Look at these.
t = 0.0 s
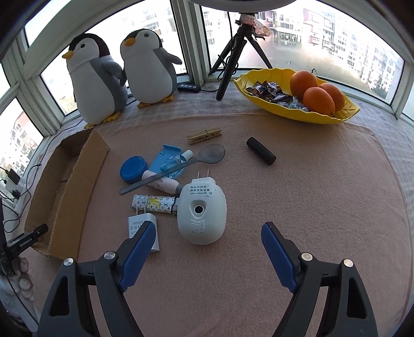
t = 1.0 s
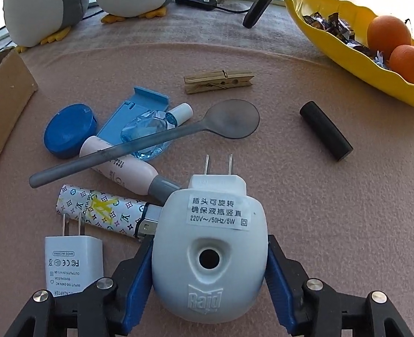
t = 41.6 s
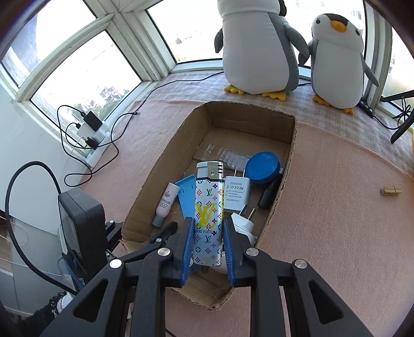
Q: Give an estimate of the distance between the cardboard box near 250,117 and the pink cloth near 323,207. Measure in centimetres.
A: 17.8
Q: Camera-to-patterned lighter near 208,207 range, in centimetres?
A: 11.6
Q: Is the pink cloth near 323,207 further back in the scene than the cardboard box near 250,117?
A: No.
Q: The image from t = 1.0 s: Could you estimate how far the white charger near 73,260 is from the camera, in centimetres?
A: 10.3
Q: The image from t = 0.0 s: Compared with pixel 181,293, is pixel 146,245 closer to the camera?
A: Yes.
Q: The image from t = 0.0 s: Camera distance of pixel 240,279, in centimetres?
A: 15.2
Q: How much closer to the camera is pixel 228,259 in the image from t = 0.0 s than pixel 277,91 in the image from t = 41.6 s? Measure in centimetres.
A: 12.6
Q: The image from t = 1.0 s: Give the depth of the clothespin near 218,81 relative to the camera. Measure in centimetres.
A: 18.2
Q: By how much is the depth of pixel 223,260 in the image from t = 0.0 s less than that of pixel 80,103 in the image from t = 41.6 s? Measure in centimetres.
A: 20.2
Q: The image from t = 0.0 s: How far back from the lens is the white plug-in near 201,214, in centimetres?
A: 15.4
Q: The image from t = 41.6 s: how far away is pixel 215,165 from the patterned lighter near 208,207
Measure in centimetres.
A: 3.3
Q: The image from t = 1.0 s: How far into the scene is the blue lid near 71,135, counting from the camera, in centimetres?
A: 15.6
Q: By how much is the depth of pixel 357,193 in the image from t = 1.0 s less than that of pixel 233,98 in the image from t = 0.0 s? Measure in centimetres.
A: 19.3
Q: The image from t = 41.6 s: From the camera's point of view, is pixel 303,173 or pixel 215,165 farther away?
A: pixel 303,173
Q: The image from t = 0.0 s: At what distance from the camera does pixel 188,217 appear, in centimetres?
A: 15.4
